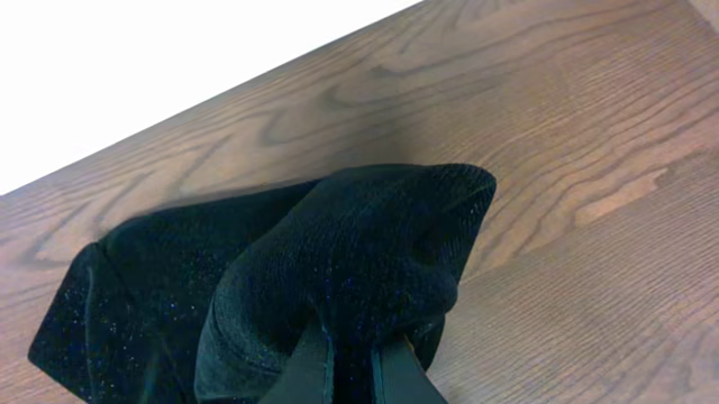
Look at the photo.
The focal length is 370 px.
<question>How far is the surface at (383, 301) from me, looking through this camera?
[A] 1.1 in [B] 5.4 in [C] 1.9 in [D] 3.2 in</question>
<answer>D</answer>
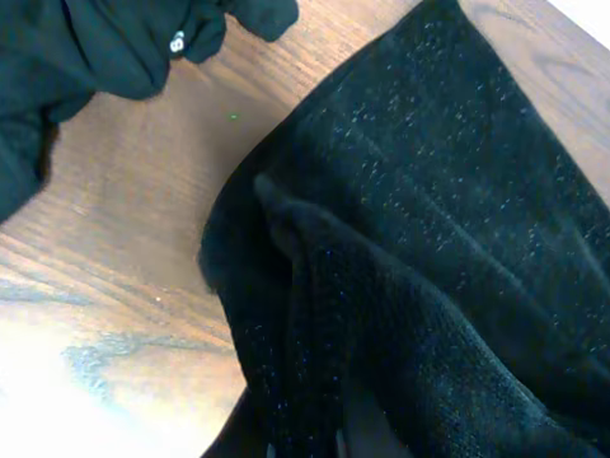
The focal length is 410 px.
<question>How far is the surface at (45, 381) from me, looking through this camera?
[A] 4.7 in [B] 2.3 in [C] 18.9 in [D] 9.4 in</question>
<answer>D</answer>
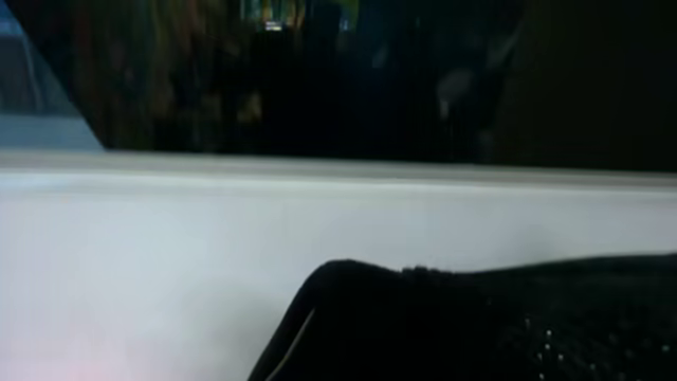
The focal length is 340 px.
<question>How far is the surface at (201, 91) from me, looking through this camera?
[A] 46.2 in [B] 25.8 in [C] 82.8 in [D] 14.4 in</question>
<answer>D</answer>
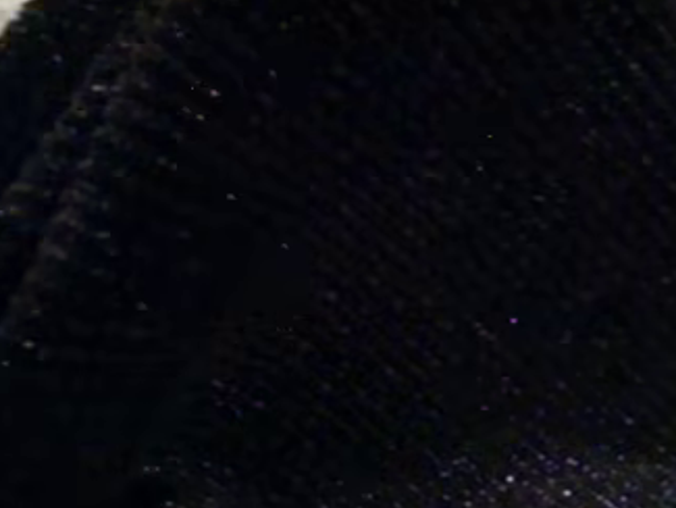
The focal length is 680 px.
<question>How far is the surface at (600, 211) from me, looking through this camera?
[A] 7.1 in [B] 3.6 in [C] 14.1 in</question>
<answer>B</answer>
